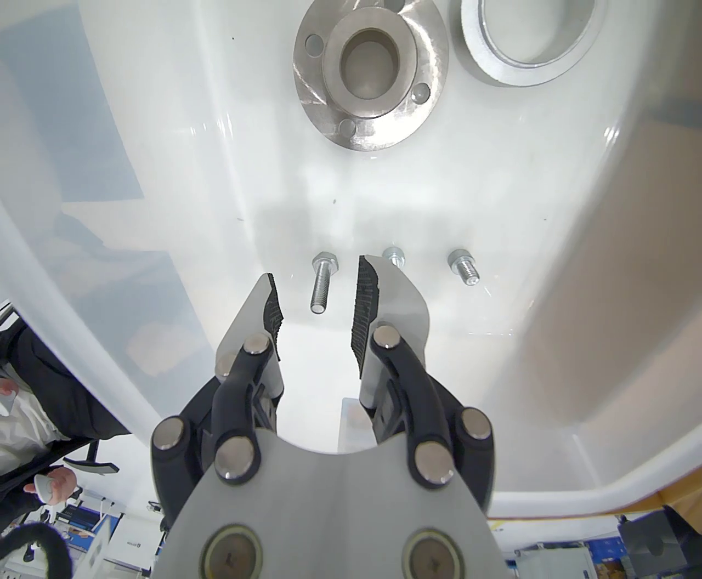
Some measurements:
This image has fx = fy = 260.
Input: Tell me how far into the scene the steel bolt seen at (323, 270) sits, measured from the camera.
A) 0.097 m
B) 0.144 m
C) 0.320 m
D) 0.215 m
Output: B)
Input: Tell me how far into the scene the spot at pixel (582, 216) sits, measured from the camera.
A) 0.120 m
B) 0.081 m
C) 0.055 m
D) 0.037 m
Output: A)
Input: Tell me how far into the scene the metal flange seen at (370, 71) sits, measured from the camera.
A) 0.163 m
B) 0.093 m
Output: B)
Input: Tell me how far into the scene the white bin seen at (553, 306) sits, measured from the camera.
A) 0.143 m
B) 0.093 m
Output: A)
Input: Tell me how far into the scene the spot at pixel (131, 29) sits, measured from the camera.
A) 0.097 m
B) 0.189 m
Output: A)
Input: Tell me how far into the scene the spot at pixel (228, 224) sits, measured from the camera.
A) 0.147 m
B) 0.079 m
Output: A)
